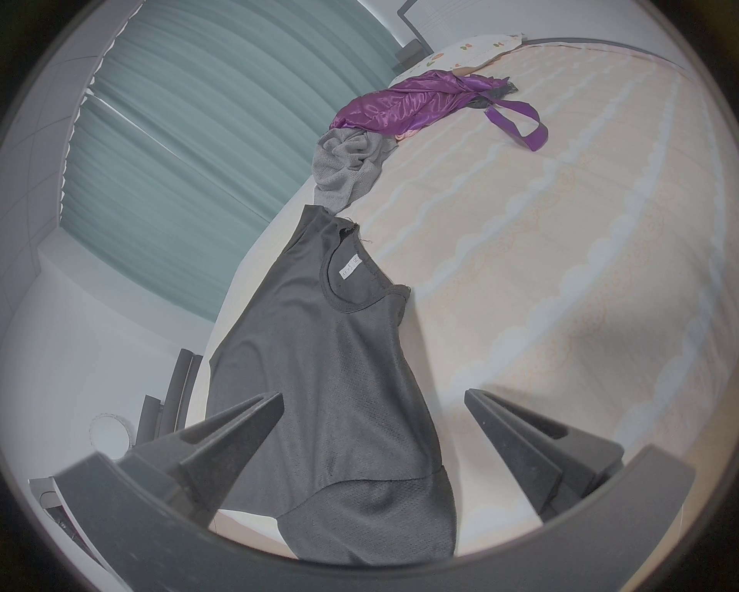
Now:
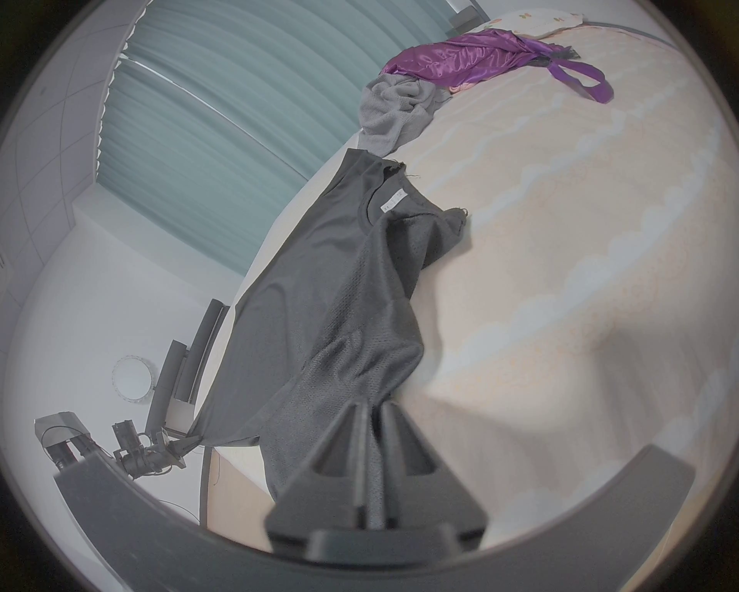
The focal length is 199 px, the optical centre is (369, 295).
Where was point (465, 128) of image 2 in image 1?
[409, 188]
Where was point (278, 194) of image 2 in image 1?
[240, 237]
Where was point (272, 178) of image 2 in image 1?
[233, 221]
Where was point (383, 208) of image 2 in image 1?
[342, 274]
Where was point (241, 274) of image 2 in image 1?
[209, 320]
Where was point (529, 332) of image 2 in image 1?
[462, 391]
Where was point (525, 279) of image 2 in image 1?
[458, 348]
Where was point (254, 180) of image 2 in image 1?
[215, 224]
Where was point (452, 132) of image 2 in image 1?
[398, 191]
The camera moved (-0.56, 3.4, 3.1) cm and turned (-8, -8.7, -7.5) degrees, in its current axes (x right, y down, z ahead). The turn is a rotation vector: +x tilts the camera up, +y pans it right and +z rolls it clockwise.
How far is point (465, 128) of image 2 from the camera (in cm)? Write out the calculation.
Same point in image 1: (409, 188)
Lens distortion: too large to triangulate
Depth ≈ 18.1 cm
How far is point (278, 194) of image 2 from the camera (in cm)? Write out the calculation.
Same point in image 1: (240, 237)
Lens distortion: too large to triangulate
Depth ≈ 159.6 cm
